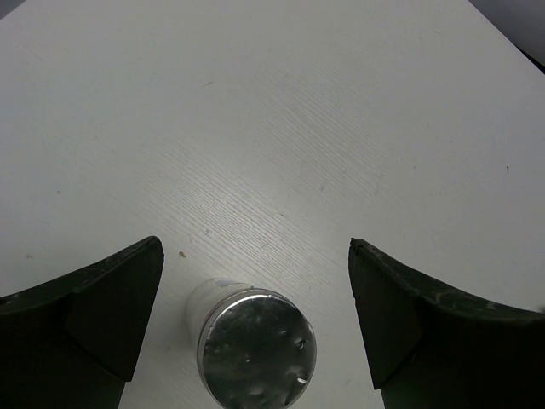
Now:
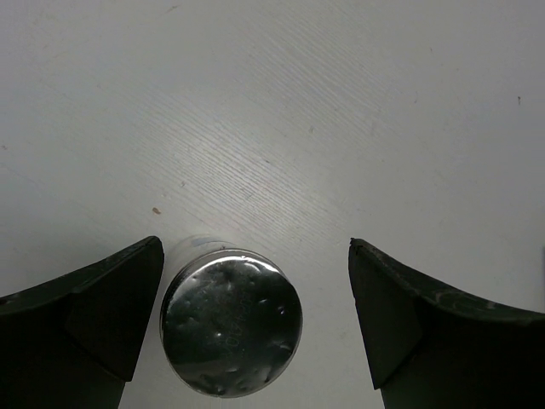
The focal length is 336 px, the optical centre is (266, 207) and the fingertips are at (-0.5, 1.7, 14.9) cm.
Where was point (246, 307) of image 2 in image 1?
[270, 339]
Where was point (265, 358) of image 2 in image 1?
[284, 384]
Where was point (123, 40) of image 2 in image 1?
[166, 108]
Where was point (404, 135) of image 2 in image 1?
[405, 196]
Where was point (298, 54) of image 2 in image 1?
[312, 123]
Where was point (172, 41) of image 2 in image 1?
[206, 110]
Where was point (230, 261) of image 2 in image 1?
[259, 298]
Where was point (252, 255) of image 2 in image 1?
[275, 294]
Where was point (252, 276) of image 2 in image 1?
[276, 312]
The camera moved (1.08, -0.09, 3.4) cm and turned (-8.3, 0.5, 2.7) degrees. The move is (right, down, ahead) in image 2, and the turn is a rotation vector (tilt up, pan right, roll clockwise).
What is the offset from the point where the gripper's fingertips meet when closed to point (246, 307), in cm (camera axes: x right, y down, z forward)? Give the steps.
Match in image 1: (270, 339)
Lens distortion: small
Corrected for the turn = (270, 339) rotated by (8.3, -0.5, -2.7) degrees = (272, 285)
Shift in x = 272 − 246 = 26 px
Pixels from centre = 272 − 266 = 6 px
Depth = (focal length × move right − pixels from centre × move ahead) ÷ shift = (336 × 1.08 − 6 × 3.4) ÷ 26 = (362.88 − 20.4) ÷ 26 = 342.48 ÷ 26 = 13.2 cm
Right of the camera = (x − centre x) × depth ÷ focal length = (246 − 266) × 13.2 ÷ 336 = -0.8 cm
Down from the camera = (y − centre y) × depth ÷ focal length = (307 − 207) × 13.2 ÷ 336 = 3.9 cm
Offset = (right, down, depth) − fingertips = (-0.8, 3.9, 13.2) − (-0.5, 1.7, 14.9) = (-0.3, 2.2, -1.7) cm
Would the fingertips close on that exact spot? maybe
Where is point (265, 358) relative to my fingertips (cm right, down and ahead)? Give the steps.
Match in image 1: (284, 384)
Lens distortion: small
Corrected for the turn = (284, 384) rotated by (8.3, -0.5, -2.7) degrees = (287, 325)
Shift in y = 325 − 358 = -33 px
Pixels from centre = 325 − 207 = 118 px
Depth = (focal length × move down − pixels from centre × move ahead) ÷ shift = (336 × (-0.09) − 118 × 3.4) ÷ (-33) = (-30.24 − 401.2) ÷ (-33) = -431.44 ÷ (-33) = 13.1 cm
Right of the camera = (x − centre x) × depth ÷ focal length = (265 − 266) × 13.1 ÷ 336 = 0.0 cm
Down from the camera = (y − centre y) × depth ÷ focal length = (358 − 207) × 13.1 ÷ 336 = 5.9 cm
Offset = (right, down, depth) − fingertips = (0.0, 5.9, 13.1) − (-0.5, 1.7, 14.9) = (0.5, 4.2, -1.8) cm
Would the fingertips close on that exact spot? maybe
